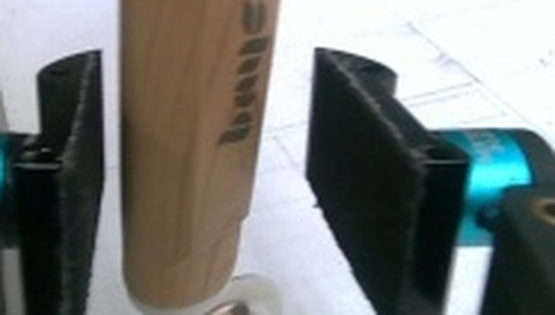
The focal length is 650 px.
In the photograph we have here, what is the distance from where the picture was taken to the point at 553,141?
1.128ft

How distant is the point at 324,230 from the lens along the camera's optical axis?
0.928 ft

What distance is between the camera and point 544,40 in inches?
16.35

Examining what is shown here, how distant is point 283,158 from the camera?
31.1cm

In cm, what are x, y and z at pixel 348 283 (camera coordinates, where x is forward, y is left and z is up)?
(26.4, -2.5, -4.7)

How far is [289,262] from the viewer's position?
267mm

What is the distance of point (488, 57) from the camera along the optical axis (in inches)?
15.54

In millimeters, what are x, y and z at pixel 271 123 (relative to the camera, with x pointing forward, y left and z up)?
(331, 4, 17)

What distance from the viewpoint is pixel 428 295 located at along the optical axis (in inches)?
3.34

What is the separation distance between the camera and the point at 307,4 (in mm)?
422

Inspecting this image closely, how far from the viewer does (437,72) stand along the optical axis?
37.8 centimetres
